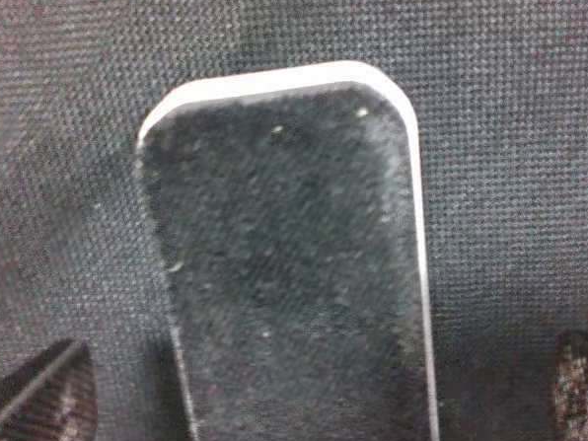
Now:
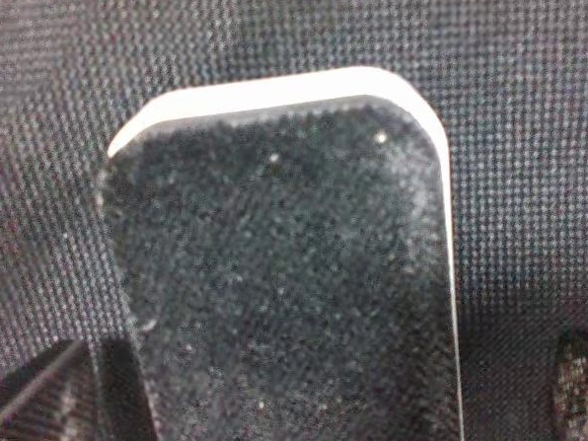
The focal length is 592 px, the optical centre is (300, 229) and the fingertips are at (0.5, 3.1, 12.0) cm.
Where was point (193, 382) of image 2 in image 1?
[210, 315]
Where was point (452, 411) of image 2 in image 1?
[420, 337]
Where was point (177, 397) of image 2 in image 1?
[196, 328]
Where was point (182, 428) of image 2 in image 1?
[200, 355]
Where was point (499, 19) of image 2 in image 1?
[458, 22]
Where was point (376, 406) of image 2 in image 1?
[359, 334]
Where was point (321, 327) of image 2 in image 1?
[315, 268]
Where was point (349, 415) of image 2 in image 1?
[337, 342]
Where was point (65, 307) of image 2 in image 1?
[94, 269]
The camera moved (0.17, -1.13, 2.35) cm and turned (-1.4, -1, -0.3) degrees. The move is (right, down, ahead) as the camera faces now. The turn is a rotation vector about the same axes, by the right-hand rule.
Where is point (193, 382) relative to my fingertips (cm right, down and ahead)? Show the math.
In image 1: (210, 315)
Lens distortion: small
Corrected for the turn = (210, 315) rotated by (1.4, 1, 0.3) degrees = (220, 300)
Disparity in y = 300 − 382 = -82 px
Pixels from centre = 300 − 229 = 71 px
Depth = (focal length × move down − pixels from centre × move ahead) ÷ disparity = (592 × (-1.13) − 71 × 2.35) ÷ (-82) = (-668.96 − 166.85) ÷ (-82) = -835.81 ÷ (-82) = 10.2 cm
Right of the camera = (x − centre x) × depth ÷ focal length = (193 − 300) × 10.2 ÷ 592 = -1.8 cm
Down from the camera = (y − centre y) × depth ÷ focal length = (382 − 229) × 10.2 ÷ 592 = 2.6 cm
Offset = (right, down, depth) − fingertips = (-1.8, 2.6, 10.2) − (0.5, 3.1, 12.0) = (-2.3, -0.5, -1.8) cm
Between the fingers? maybe
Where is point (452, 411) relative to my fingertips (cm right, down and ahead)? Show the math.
In image 1: (420, 337)
Lens distortion: small
Corrected for the turn = (420, 337) rotated by (1.4, 1, 0.3) degrees = (430, 323)
Disparity in y = 323 − 411 = -88 px
Pixels from centre = 323 − 229 = 94 px
Depth = (focal length × move down − pixels from centre × move ahead) ÷ disparity = (592 × (-1.13) − 94 × 2.35) ÷ (-88) = (-668.96 − 220.9) ÷ (-88) = -889.86 ÷ (-88) = 10.1 cm
Right of the camera = (x − centre x) × depth ÷ focal length = (452 − 300) × 10.1 ÷ 592 = 2.6 cm
Down from the camera = (y − centre y) × depth ÷ focal length = (411 − 229) × 10.1 ÷ 592 = 3.1 cm
Offset = (right, down, depth) − fingertips = (2.6, 3.1, 10.1) − (0.5, 3.1, 12.0) = (2.1, 0.0, -1.9) cm
Between the fingers? maybe
